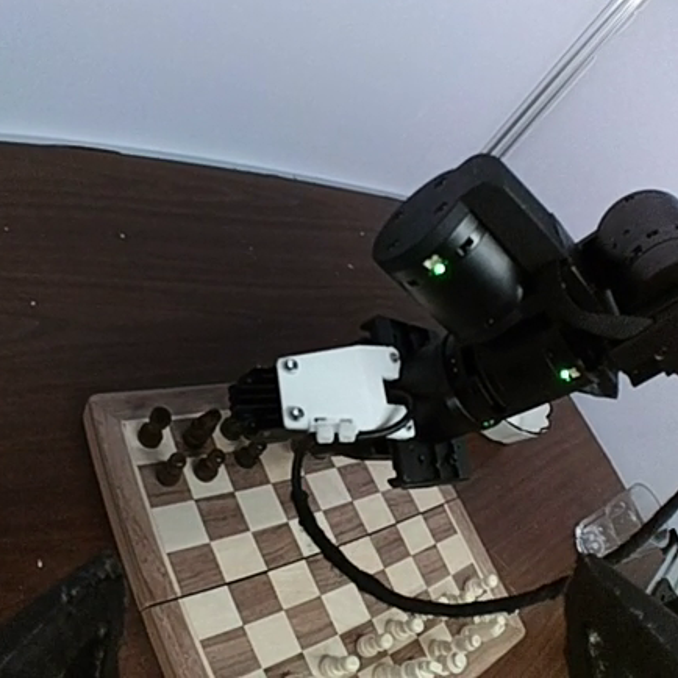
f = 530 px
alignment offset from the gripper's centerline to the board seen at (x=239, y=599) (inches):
left: 2.6, then down: 7.5
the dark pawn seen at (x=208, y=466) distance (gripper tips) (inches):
9.9
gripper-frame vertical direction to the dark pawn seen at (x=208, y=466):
down
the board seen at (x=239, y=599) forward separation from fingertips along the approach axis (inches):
5.1
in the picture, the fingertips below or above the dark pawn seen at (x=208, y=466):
below
